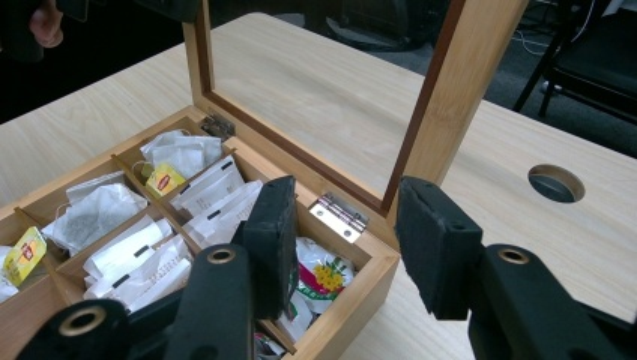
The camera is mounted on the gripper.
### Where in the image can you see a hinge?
(341, 215)

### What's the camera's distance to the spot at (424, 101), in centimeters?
15.7 centimeters

